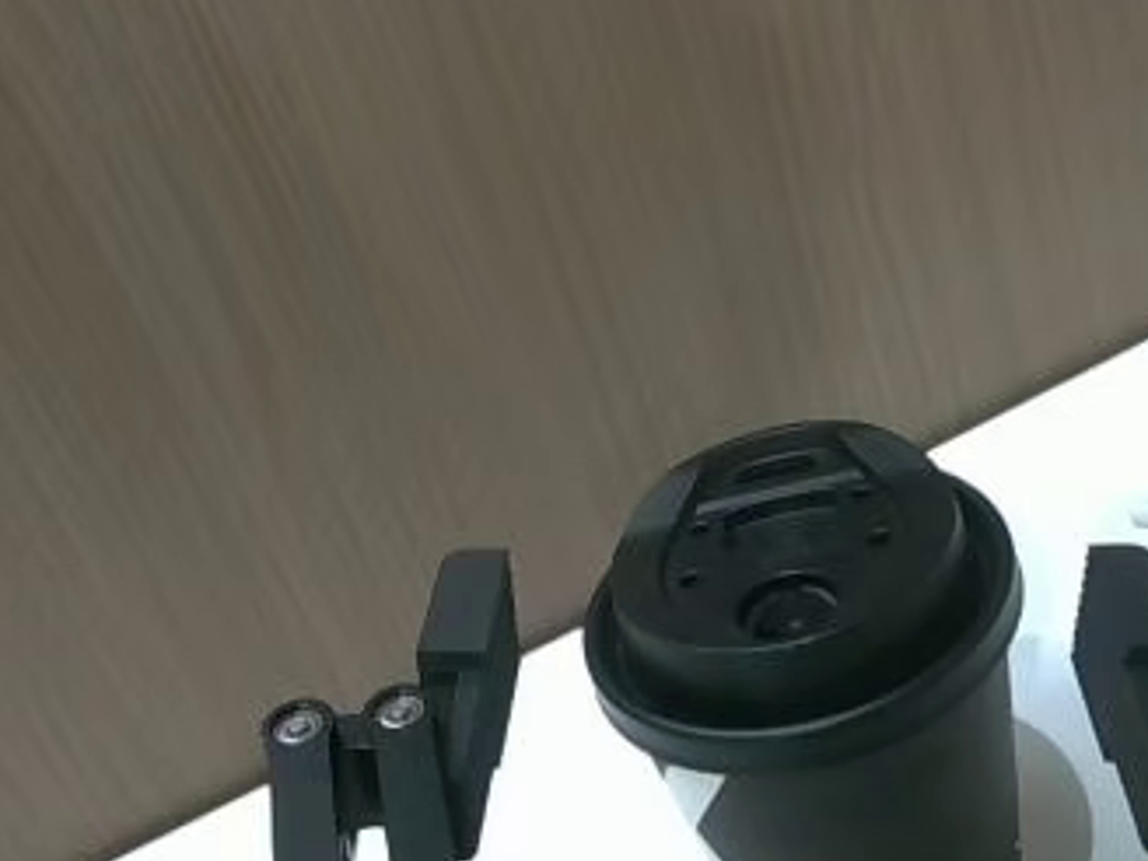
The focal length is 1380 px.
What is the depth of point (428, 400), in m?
0.411
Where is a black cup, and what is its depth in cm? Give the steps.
Position in the image: (803, 614)
Edges: (585, 650), (1002, 655)
Span in the image = √((1002 - 585)² + (655 - 650)²) = 417 px
Physical span ≈ 8.0 cm
Distance from the camera = focal length × physical span / span in the image = 1380 × 8.0 / 417 = 26.5 cm
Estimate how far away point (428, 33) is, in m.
0.380
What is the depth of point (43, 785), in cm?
39.4
